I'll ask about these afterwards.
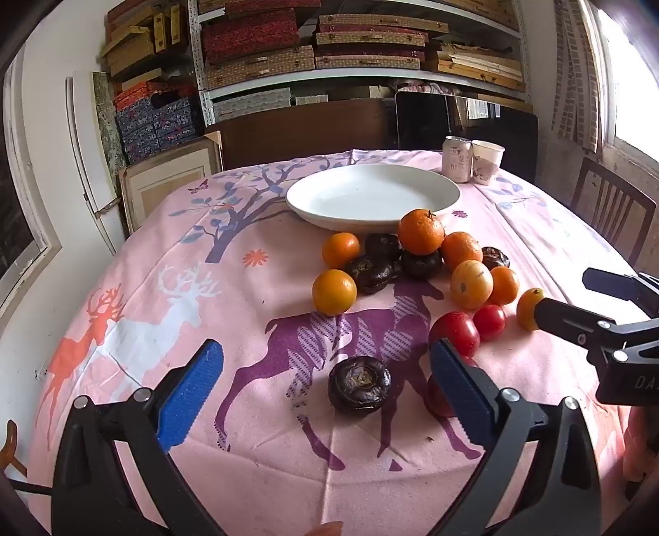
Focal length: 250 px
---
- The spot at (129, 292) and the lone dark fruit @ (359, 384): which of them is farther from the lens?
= spot at (129, 292)
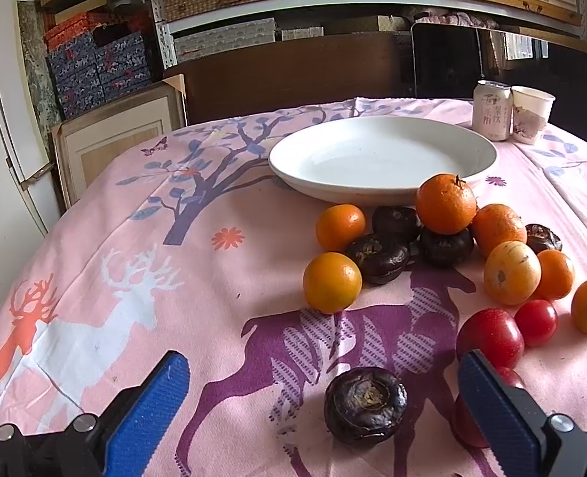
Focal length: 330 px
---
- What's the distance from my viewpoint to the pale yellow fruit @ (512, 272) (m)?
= 0.171
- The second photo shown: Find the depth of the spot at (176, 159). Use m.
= 0.512
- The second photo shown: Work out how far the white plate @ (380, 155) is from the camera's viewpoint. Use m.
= 0.390
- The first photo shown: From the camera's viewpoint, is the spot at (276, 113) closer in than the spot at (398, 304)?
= No
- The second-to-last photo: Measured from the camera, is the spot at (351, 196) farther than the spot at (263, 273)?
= Yes
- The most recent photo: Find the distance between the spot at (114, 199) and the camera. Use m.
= 0.407
